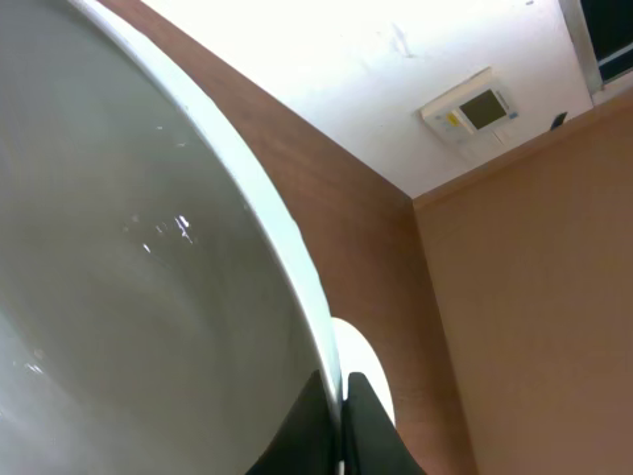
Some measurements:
front-most of pixel <479, 378>, pixel <439, 70>: pixel <439, 70>
pixel <379, 103> depth from viewpoint: 65 cm
measured depth of pixel <545, 342>: 66 cm
pixel <600, 235> depth value: 65 cm
pixel <125, 215> camera distance: 11 cm
line length pixel <545, 342> to pixel <125, 215>: 70 cm
direct distance pixel <439, 70>–pixel <210, 78>: 32 cm
